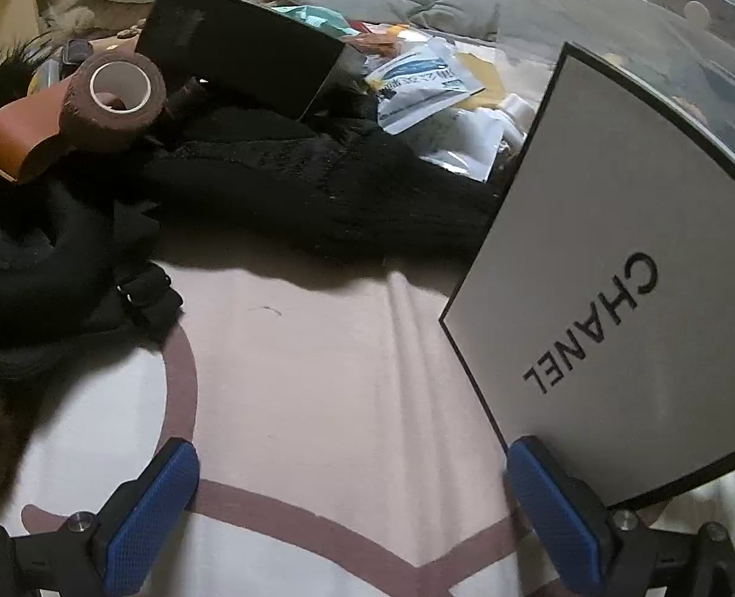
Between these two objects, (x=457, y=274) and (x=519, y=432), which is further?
(x=457, y=274)

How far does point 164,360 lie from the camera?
12.0 cm

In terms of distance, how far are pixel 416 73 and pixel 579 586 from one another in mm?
250

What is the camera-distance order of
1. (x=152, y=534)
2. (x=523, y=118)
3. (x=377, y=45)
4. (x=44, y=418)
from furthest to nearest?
(x=377, y=45), (x=523, y=118), (x=44, y=418), (x=152, y=534)

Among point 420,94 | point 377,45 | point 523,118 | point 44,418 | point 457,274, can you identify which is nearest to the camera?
point 44,418

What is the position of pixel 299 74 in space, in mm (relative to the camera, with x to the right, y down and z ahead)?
(-27, -95, 137)

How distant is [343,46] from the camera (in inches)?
5.08

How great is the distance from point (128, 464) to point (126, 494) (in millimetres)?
33

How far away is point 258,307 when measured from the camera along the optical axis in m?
0.138

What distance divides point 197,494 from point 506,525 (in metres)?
0.097

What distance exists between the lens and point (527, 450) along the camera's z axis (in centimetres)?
9.2

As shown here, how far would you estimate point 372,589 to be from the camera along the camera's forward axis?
0.267ft

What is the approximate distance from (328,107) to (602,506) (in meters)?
0.199

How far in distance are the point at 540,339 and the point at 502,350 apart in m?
0.017

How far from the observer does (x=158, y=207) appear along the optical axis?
0.133m

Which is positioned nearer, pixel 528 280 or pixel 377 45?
pixel 528 280

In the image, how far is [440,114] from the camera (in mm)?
210

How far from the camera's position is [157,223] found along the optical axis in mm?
130

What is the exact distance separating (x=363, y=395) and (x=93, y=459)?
0.319 feet

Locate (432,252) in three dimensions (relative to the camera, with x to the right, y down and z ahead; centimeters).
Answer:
(2.6, -1.9, 14.8)

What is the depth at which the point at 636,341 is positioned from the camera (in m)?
0.066

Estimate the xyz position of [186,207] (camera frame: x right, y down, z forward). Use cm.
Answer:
(-7.0, -3.7, 13.3)
